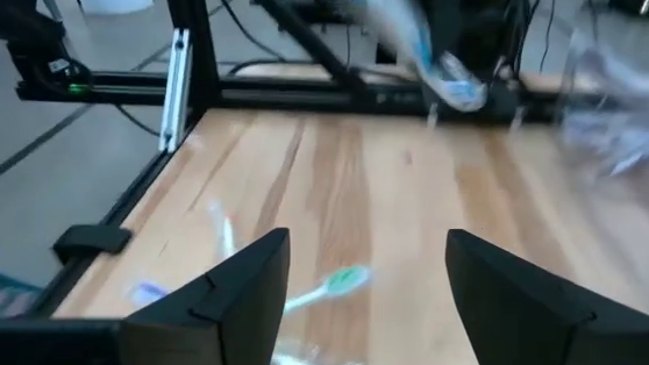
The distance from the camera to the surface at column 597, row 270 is 12.1 inches.
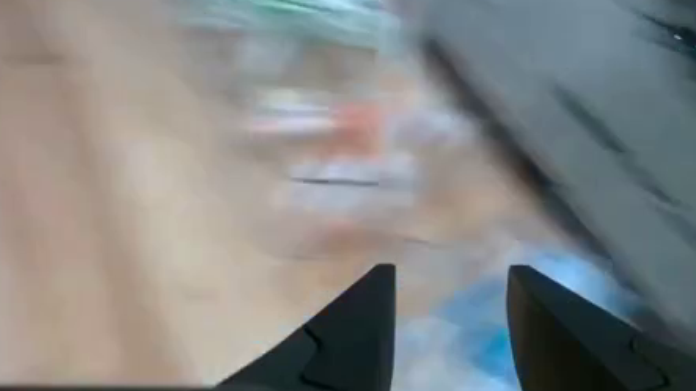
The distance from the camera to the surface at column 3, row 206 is 14.1 inches.
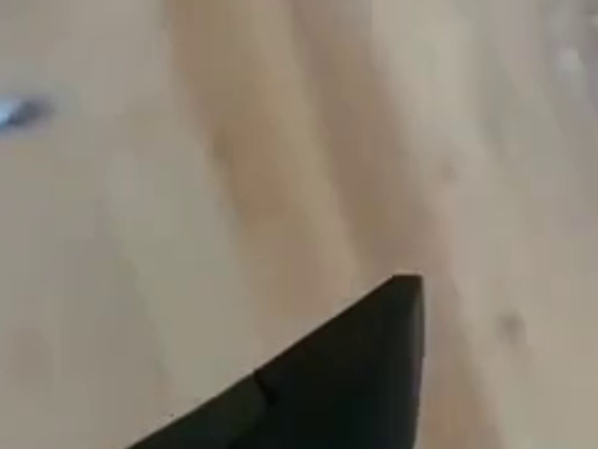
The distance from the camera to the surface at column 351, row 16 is 13.4 inches.
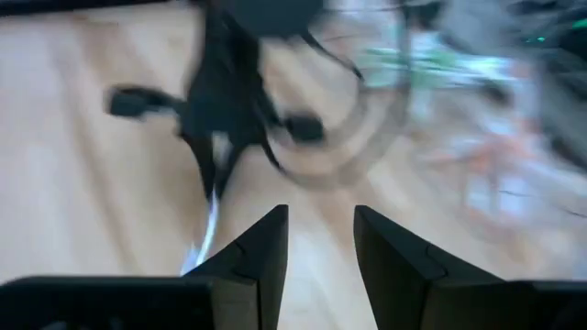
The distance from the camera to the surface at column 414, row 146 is 16.0 inches.
